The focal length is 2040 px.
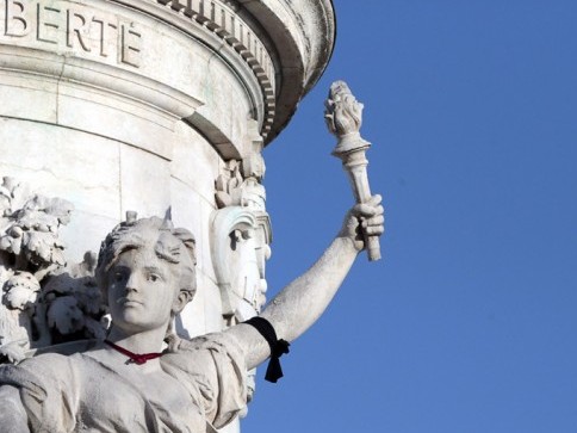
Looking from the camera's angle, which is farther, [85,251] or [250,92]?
[250,92]

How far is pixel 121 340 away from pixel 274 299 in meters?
1.57

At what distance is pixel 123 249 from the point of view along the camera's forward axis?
1218 cm

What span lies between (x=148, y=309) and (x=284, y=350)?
131 cm

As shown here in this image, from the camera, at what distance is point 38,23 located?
45.5 ft

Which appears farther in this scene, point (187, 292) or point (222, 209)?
point (222, 209)

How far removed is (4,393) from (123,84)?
3.26 meters

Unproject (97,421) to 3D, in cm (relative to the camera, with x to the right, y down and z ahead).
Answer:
(-110, 117, 1170)

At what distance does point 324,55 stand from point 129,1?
2888mm

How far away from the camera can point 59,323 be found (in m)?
12.8

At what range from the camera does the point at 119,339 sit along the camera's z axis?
12218 mm

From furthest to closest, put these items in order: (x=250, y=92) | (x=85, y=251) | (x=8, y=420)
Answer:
(x=250, y=92) > (x=85, y=251) > (x=8, y=420)

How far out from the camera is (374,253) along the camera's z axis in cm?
1376

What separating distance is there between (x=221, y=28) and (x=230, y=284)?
187 centimetres

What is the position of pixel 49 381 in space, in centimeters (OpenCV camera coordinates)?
(-136, 94, 1164)

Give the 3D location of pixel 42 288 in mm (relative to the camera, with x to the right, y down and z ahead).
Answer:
(-1561, 454, 12948)

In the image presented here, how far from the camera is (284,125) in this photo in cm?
1714

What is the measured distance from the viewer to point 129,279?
12117 mm

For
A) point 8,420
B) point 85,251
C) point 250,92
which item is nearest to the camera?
point 8,420

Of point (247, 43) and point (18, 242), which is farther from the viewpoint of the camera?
point (247, 43)

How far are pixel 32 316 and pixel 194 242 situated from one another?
113cm

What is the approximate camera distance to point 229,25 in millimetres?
15012

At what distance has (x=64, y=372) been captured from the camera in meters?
11.8
